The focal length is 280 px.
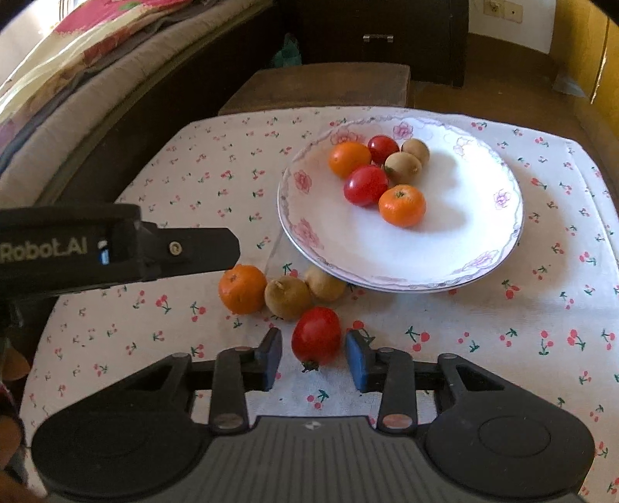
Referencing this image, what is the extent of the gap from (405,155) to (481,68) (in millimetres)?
1065

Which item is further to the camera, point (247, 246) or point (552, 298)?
point (247, 246)

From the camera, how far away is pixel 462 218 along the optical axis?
19.9cm

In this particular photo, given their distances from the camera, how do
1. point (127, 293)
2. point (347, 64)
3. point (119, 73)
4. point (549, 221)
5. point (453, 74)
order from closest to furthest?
1. point (549, 221)
2. point (127, 293)
3. point (119, 73)
4. point (347, 64)
5. point (453, 74)

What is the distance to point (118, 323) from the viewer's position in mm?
219

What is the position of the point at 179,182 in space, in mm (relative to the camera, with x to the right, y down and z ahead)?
(-157, -104, 307)

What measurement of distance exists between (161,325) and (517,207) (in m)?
0.29

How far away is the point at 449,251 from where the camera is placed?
18.7cm

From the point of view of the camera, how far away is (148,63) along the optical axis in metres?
0.33

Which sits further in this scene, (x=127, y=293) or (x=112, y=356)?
(x=127, y=293)

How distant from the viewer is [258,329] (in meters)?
0.20

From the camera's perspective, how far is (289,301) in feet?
0.59

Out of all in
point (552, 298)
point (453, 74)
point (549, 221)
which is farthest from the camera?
point (453, 74)

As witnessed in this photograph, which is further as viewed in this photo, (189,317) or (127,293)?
(127,293)

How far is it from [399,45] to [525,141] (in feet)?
2.26

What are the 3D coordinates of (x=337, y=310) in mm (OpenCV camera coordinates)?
(17, 27, 191)

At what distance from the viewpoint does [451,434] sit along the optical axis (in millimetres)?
49

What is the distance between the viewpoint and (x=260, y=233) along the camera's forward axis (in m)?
0.24

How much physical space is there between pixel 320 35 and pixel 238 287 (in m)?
0.91

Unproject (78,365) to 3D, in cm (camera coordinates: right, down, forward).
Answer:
(-22.8, 9.4, 20.2)

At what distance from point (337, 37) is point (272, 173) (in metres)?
0.76

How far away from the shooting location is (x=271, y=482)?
40 mm

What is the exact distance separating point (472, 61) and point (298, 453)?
1328 mm
